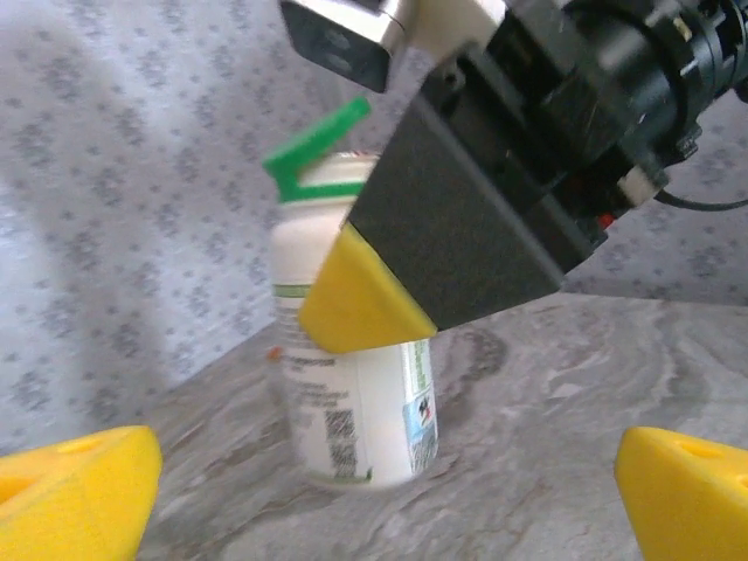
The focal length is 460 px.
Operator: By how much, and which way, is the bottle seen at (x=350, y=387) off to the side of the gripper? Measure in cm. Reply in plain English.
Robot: Measured left/right from the fingertips, the bottle seen at (x=350, y=387) sits 1.1 cm to the left.
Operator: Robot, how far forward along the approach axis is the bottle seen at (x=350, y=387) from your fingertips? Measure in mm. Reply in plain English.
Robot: Only counting the approach direction, the bottle seen at (x=350, y=387) is forward of the fingertip plane by 41 mm.
